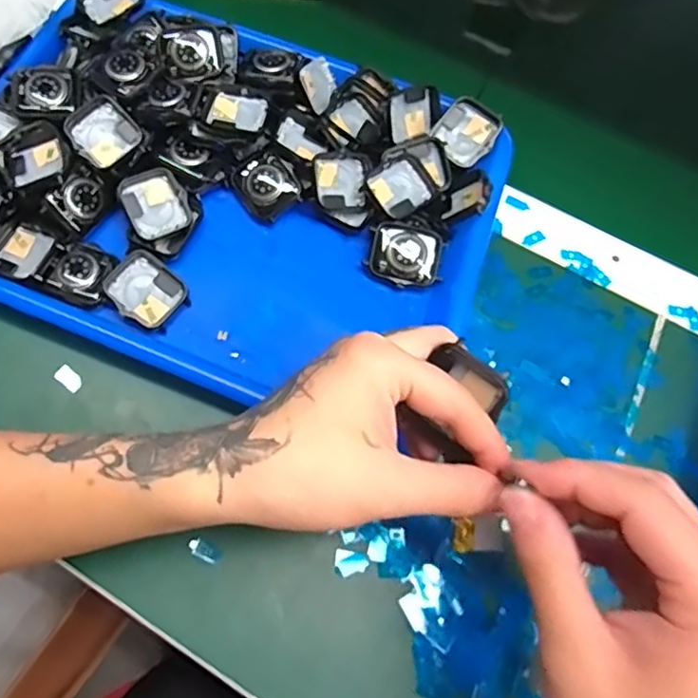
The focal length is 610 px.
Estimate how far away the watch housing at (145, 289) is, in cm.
36.2
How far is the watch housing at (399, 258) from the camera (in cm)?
37.5
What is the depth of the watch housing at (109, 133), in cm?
37.6
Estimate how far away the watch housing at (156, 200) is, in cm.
37.7
